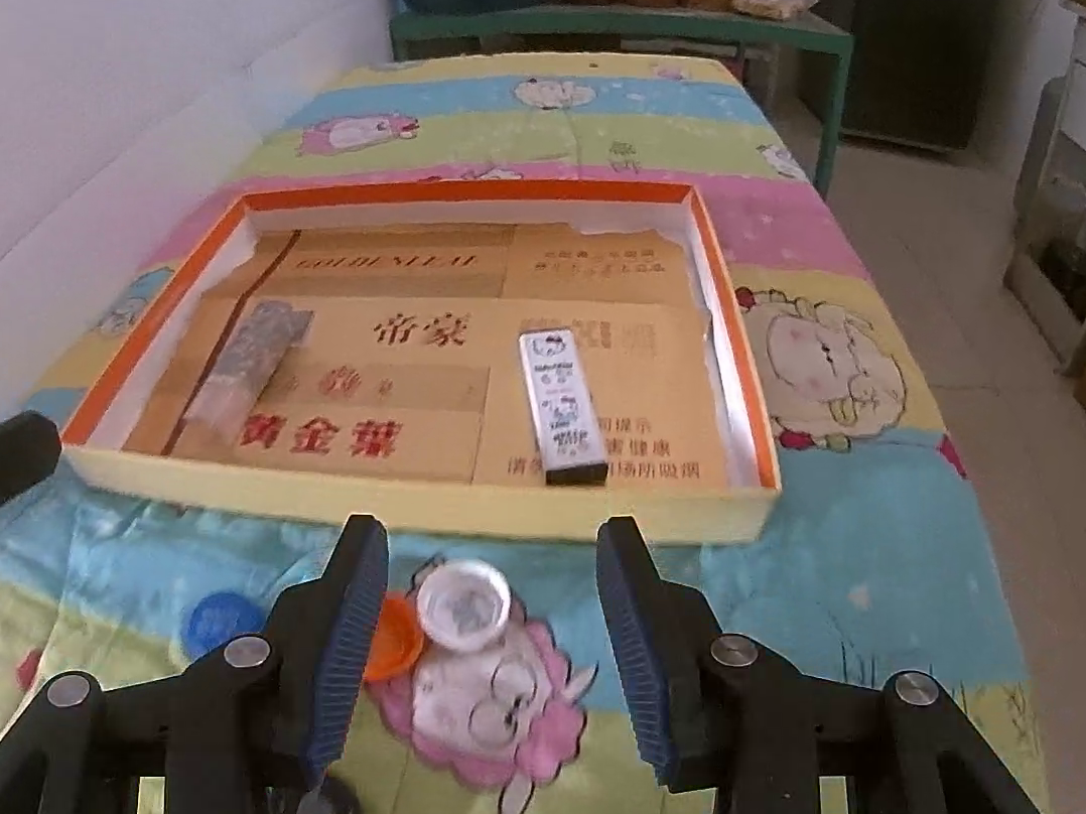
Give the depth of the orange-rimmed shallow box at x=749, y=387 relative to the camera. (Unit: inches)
I'd say 9.3in.
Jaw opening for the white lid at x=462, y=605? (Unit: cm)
Somewhere near 3.2cm.
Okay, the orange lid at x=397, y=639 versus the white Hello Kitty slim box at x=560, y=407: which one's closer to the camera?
The orange lid, by the look of it.
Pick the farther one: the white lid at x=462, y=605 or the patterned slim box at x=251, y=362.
The patterned slim box is the more distant one.
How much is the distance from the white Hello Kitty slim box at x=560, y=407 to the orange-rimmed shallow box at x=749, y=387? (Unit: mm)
The distance is about 78mm.
